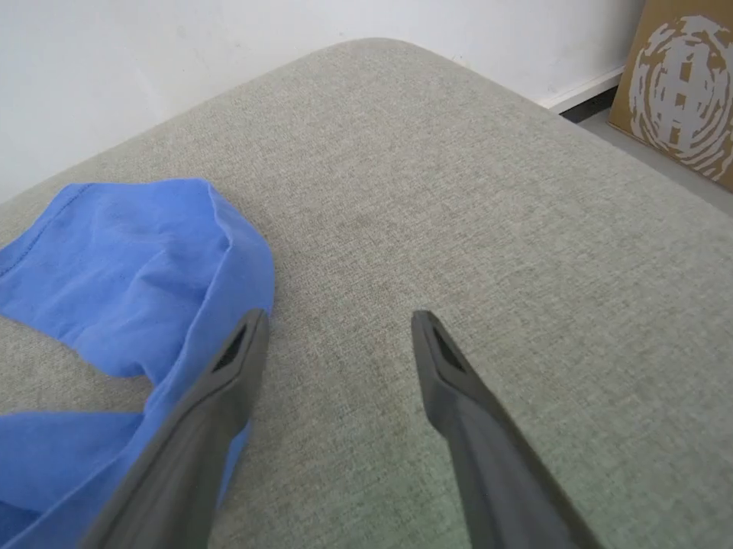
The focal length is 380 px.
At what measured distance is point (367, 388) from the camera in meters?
0.131

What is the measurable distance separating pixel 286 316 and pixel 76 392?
0.090 metres

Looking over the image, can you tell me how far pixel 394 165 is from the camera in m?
0.204

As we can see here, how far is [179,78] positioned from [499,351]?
438 mm

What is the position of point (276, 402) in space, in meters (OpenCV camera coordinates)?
(-0.032, 0.045, 0.131)

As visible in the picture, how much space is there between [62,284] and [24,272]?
3.4cm

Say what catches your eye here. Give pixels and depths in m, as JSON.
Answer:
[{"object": "white wall", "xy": [83, 60], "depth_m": 0.344}]

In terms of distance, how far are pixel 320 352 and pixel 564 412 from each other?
83 mm

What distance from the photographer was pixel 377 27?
1.501 feet

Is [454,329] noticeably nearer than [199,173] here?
Yes

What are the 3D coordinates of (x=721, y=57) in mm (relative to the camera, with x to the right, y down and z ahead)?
(464, -283, 490)

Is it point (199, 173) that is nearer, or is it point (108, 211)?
point (108, 211)

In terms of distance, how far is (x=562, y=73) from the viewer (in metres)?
0.651

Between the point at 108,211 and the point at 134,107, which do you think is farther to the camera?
the point at 134,107

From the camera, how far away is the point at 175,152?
25.5cm

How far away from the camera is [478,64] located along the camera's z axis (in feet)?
1.837

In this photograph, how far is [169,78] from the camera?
0.392 meters

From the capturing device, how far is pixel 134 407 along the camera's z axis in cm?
13.4
